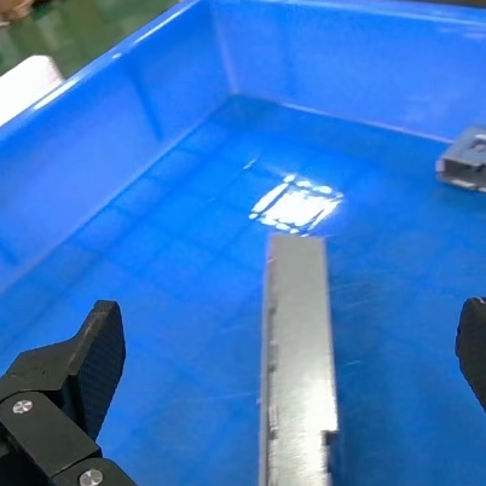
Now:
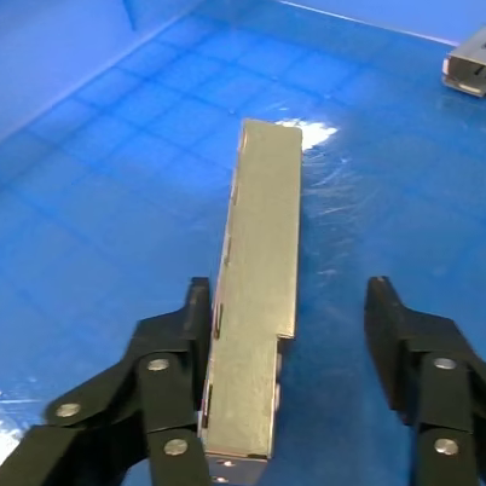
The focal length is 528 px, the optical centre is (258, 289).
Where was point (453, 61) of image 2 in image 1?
[446, 162]
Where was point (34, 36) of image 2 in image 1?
[76, 159]
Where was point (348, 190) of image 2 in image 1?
[366, 282]
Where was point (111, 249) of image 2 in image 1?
[163, 350]
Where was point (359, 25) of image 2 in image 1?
[359, 125]
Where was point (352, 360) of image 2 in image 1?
[387, 441]
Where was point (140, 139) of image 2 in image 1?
[176, 244]
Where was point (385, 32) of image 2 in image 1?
[382, 130]
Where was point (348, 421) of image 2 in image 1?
out of view
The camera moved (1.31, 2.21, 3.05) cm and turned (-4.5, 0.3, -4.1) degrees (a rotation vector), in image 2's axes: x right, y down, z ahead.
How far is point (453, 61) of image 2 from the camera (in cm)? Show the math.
Match in image 1: (446, 162)
Lens distortion: small
Without the rotation = (446, 162) rotated by (4.5, -0.3, 4.1) degrees = (457, 132)
Disparity in y = 132 - 61 = 71 px
Pixels from centre = 132 - 289 = -157 px
Depth = (focal length × move down - pixels from centre × move ahead) / disparity = (528 × 2.21 - (-157) × 3.05) / 71 = (1166.88 - (-478.85)) / 71 = 1645.73 / 71 = 23.2 cm
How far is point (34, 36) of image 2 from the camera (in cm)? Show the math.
Match in image 1: (76, 159)
Lens distortion: small
Without the rotation = (76, 159) rotated by (4.5, -0.3, 4.1) degrees = (80, 101)
Disparity in y = 101 - 36 = 65 px
Pixels from centre = 101 - 289 = -188 px
Depth = (focal length × move down - pixels from centre × move ahead) / disparity = (528 × 2.21 - (-188) × 3.05) / 65 = (1166.88 - (-573.4)) / 65 = 1740.28 / 65 = 26.8 cm
